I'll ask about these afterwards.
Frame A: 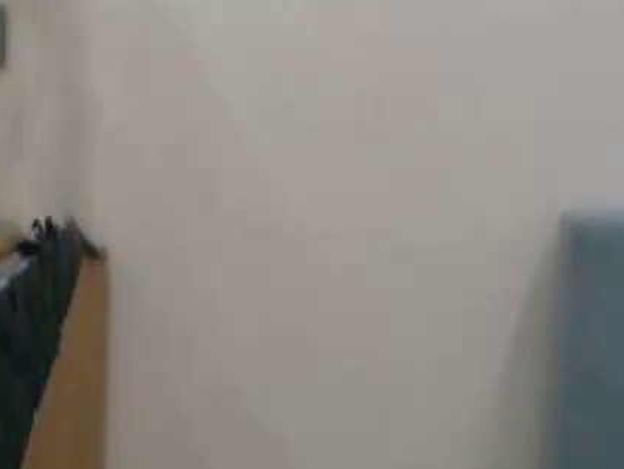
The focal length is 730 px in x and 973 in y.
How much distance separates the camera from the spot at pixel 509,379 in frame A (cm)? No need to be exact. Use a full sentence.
The spot at pixel 509,379 in frame A lies at roughly 132 cm from the camera.

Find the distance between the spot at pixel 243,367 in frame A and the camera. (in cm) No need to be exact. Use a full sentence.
Measured from the camera, the spot at pixel 243,367 in frame A is 138 cm away.

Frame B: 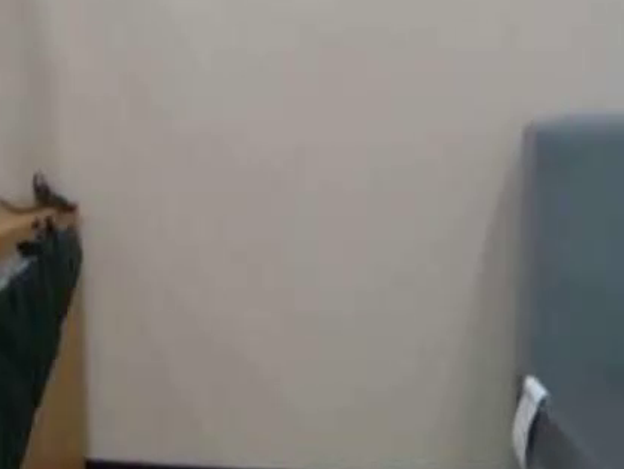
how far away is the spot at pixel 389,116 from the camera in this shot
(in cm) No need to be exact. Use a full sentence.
The spot at pixel 389,116 has a depth from the camera of 134 cm.

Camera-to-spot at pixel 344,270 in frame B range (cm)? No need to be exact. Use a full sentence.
The spot at pixel 344,270 in frame B has a depth from the camera of 137 cm.

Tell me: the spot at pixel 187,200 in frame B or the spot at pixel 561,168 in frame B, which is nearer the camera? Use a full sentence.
Between the spot at pixel 561,168 in frame B and the spot at pixel 187,200 in frame B, the nearer to the camera turns out to be the spot at pixel 561,168 in frame B.

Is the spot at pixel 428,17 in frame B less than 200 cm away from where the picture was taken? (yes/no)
yes

